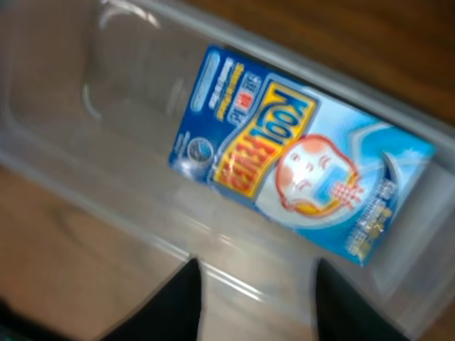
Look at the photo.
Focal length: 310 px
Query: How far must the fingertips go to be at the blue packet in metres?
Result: 0.137 m
